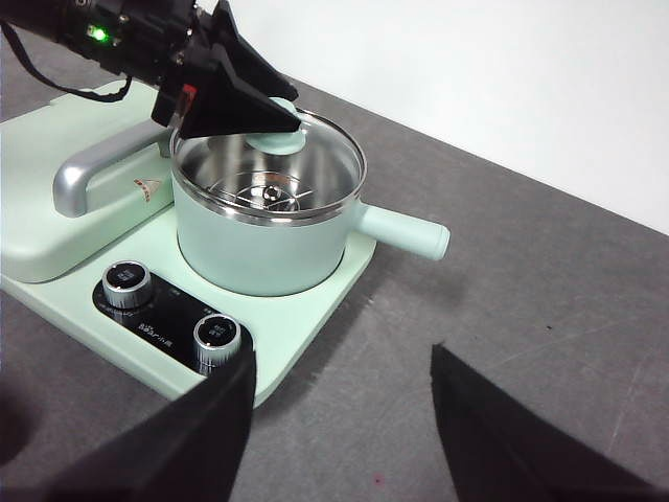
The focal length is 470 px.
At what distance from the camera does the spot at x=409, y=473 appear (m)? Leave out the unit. 0.367
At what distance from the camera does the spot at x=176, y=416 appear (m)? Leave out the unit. 0.086
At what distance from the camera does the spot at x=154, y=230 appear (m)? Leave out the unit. 0.421
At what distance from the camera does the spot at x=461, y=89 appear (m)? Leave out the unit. 0.708
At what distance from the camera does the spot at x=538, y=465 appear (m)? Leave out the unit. 0.071
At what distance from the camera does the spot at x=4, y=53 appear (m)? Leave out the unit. 0.689
